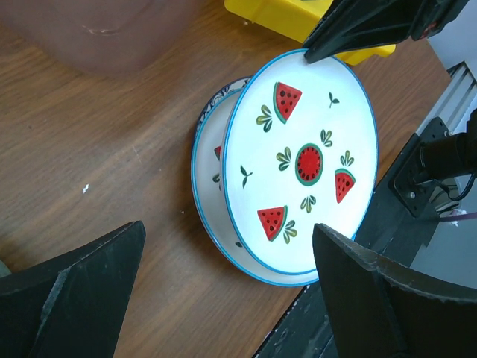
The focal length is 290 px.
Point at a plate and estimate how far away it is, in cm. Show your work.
Pixel: (300, 145)
Edges: (294, 274), (304, 49)
Size in pixels = √((304 − 294)² + (274 − 49)²) = 225 px
Real size ≈ 19.7 cm
Distance from the camera = focal length × real size ÷ size in pixels = 290 × 19.7 ÷ 225 = 25.4 cm
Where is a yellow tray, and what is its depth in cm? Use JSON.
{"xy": [291, 18], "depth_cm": 34.9}
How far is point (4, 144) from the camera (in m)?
0.232
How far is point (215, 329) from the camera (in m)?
0.278
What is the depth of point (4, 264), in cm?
20.5
